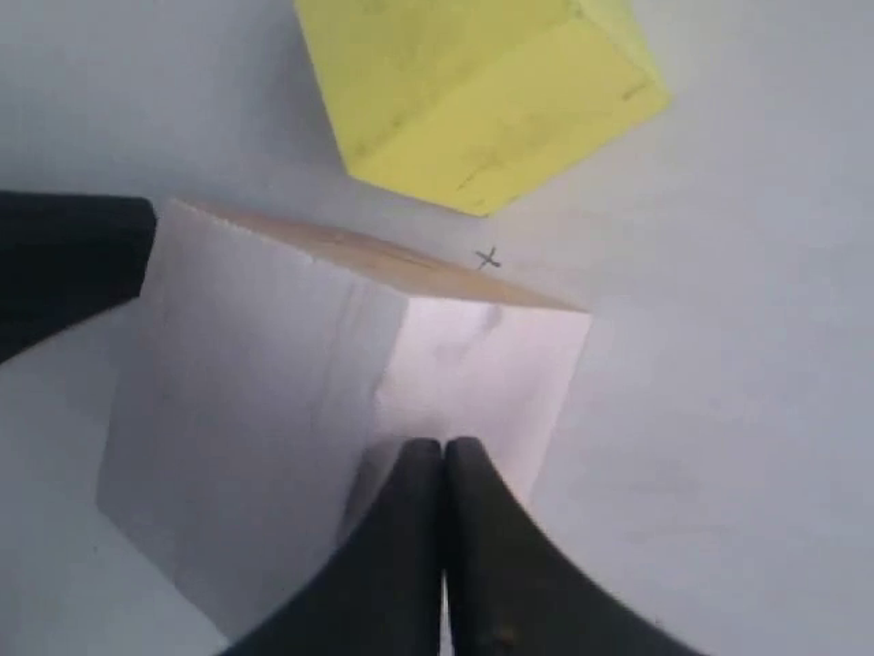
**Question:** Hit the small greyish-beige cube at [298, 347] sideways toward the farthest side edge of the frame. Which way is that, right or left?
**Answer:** right

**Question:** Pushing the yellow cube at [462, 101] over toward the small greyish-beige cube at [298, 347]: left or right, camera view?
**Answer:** left

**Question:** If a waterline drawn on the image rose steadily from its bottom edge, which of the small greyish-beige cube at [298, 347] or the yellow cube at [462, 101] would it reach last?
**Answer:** the yellow cube

